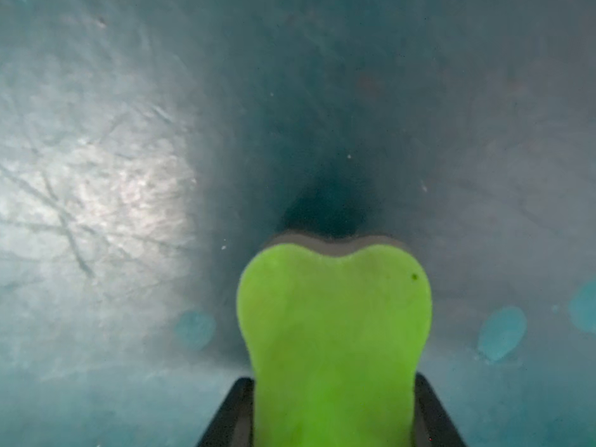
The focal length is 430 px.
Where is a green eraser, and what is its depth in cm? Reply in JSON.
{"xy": [331, 301], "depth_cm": 7.7}
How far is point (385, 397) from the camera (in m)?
0.076
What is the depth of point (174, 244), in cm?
10.4
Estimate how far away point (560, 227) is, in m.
0.116
